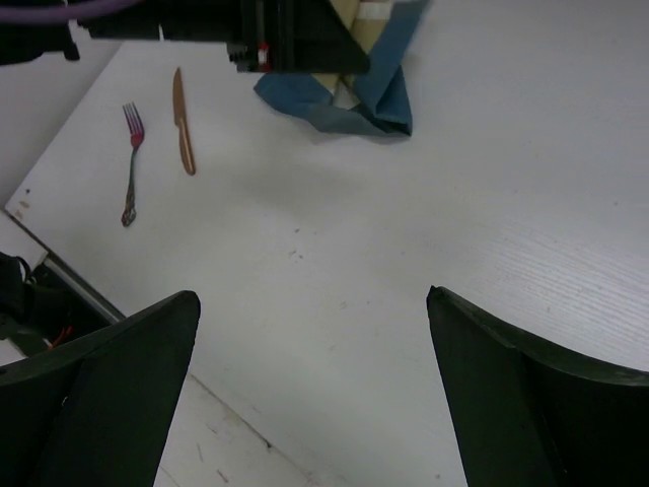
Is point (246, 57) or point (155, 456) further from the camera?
point (246, 57)

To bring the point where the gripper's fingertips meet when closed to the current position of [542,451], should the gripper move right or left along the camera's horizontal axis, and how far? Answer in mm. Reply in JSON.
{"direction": "right", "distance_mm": 44}

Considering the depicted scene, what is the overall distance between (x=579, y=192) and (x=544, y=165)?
0.042m

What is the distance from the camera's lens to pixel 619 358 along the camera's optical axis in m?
0.331

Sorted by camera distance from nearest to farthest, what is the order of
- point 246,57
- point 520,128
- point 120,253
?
point 246,57 → point 520,128 → point 120,253

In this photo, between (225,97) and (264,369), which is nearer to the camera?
(264,369)

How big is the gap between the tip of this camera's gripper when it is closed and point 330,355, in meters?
0.282

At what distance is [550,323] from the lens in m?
0.355

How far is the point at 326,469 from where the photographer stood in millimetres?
381

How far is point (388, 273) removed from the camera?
421 millimetres

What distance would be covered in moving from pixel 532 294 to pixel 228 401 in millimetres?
330

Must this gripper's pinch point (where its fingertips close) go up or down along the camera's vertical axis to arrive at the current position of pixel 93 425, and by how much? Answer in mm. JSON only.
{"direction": "down", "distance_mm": 18}

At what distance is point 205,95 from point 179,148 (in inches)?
3.62

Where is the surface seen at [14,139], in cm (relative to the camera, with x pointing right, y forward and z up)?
(-53.4, 67.8, 18.3)

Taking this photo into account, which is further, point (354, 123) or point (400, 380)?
point (354, 123)

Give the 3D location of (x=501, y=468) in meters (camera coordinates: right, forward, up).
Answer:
(0.039, 0.088, -0.049)

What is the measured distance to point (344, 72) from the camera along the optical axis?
1.022 ft

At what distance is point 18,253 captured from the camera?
0.630 meters

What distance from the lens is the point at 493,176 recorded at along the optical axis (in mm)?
412

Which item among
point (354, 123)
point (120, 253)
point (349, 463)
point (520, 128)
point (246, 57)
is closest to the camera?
point (246, 57)

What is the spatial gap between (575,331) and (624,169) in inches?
6.34

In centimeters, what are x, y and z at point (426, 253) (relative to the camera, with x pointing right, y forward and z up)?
(10.3, 41.3, -0.7)

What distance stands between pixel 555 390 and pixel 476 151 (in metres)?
0.400

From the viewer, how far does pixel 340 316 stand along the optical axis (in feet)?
1.394

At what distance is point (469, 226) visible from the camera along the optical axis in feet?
1.329

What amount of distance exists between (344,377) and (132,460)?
0.321 m

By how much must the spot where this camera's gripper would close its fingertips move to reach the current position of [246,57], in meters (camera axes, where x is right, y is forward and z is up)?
(-0.052, 0.139, 0.156)
